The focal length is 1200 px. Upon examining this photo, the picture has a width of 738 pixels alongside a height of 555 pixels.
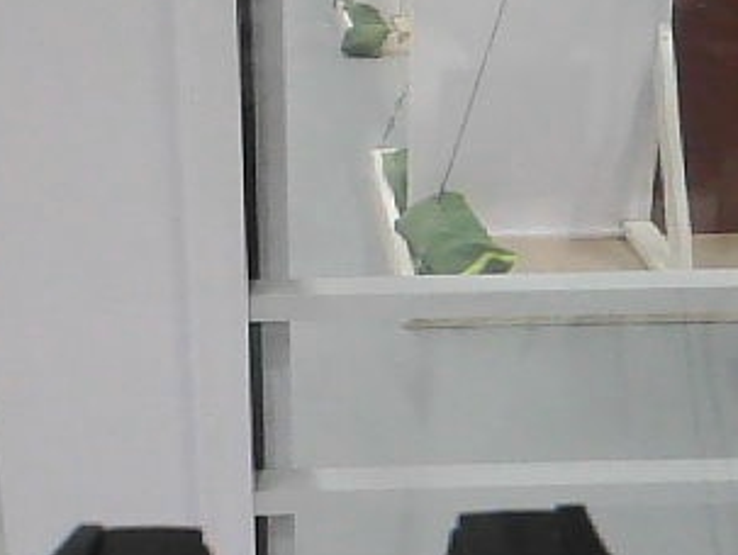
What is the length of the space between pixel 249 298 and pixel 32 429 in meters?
0.08

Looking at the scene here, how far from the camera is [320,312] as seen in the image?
381mm

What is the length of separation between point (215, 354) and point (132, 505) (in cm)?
6.0

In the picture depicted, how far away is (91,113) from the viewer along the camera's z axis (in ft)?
1.09

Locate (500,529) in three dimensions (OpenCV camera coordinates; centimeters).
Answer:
(1.2, 2.2, 10.6)

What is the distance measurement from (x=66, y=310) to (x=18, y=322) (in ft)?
0.05

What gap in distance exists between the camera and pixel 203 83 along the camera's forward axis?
1.080ft

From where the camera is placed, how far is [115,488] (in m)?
0.38

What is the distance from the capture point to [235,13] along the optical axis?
1.065 feet

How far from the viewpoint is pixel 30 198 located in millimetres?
339

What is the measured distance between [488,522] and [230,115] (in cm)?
24.2

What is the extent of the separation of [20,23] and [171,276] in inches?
3.24

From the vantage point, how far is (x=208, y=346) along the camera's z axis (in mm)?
361

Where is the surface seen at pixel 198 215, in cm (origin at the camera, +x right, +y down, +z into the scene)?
(-4.9, -1.8, 34.5)

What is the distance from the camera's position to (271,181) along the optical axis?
1.216 ft

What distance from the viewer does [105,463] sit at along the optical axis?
37.2cm

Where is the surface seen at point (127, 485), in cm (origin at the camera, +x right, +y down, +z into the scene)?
(-7.6, 6.6, 37.7)
